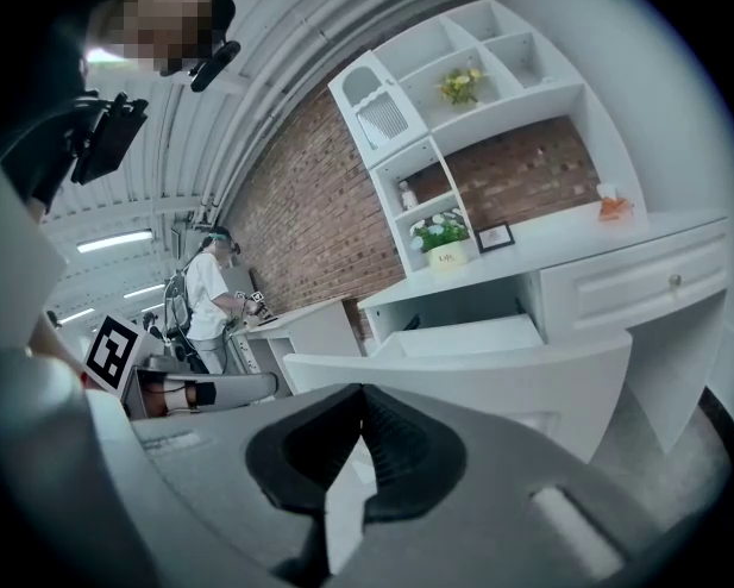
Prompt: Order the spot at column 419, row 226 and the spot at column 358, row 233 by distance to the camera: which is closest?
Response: The spot at column 419, row 226.

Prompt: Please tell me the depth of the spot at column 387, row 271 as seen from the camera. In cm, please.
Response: 114.4 centimeters.

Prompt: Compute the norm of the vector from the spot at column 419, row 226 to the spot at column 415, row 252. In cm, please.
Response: 29.5 centimeters.

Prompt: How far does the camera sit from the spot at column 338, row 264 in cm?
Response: 133.6 centimeters.

